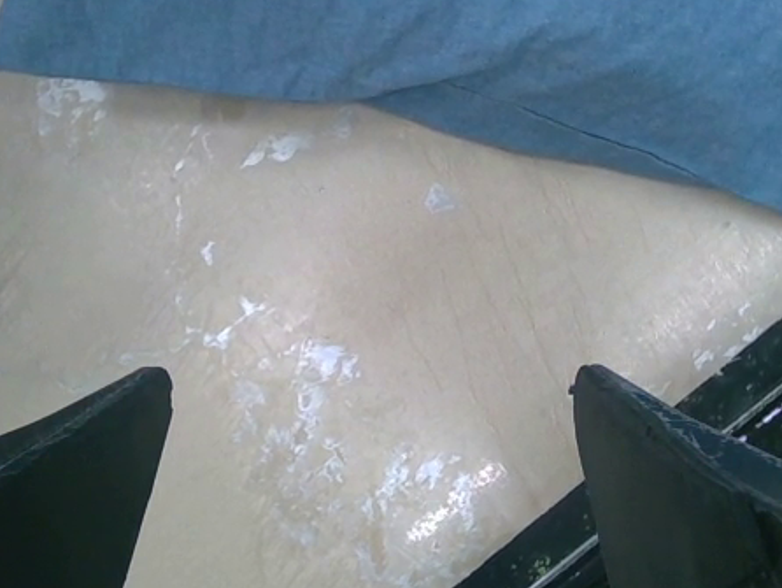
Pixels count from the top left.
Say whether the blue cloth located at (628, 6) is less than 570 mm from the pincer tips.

yes

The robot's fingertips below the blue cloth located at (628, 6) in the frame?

yes

